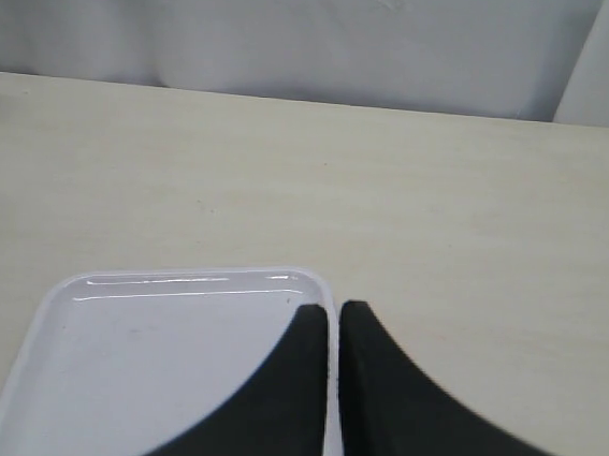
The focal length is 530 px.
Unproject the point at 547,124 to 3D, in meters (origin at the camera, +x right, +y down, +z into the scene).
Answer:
(0.305, -0.130, 0.662)

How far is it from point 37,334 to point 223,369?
0.119m

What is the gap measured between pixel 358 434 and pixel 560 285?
0.391m

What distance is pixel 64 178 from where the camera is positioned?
50.7cm

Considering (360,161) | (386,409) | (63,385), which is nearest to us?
(386,409)

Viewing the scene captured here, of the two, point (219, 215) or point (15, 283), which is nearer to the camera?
point (15, 283)

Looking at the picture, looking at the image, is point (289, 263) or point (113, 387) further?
point (289, 263)

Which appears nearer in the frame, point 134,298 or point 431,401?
point 431,401

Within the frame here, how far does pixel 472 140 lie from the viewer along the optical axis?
62.0 cm

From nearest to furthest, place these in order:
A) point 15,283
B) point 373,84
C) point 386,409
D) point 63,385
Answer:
point 386,409 → point 63,385 → point 15,283 → point 373,84

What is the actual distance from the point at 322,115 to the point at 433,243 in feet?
0.867

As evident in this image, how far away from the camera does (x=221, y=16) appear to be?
634mm

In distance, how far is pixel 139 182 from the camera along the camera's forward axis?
0.506m

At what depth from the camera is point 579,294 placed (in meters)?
0.412

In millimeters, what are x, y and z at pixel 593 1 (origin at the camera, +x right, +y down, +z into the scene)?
(311, -244, 564)

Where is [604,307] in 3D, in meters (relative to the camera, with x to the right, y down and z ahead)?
(0.228, 0.060, 0.402)

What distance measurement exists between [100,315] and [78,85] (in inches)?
16.55

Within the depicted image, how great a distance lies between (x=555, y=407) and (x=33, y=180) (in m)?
0.468

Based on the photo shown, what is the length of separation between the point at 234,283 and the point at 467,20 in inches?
16.52

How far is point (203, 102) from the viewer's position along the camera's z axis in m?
0.661

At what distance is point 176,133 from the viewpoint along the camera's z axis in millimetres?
592

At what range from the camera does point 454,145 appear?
605 mm

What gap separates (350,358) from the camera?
91 millimetres
